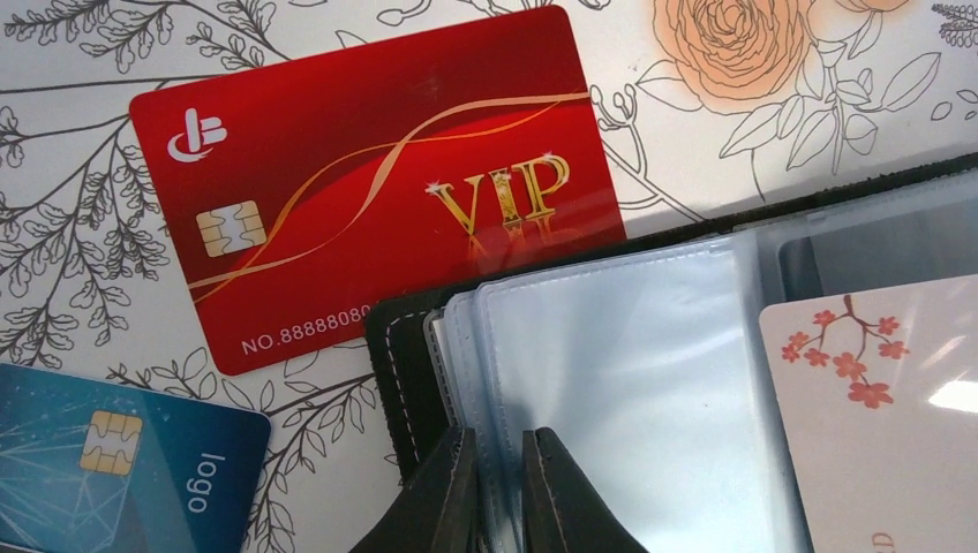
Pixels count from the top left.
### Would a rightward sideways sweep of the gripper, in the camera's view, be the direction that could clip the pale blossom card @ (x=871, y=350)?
Yes

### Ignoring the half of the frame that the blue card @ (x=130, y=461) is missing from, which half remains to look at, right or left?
Left

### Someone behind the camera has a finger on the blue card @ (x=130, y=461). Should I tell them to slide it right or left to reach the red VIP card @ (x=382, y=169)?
Right

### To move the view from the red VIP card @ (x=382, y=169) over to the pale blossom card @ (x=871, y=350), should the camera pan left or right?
Right

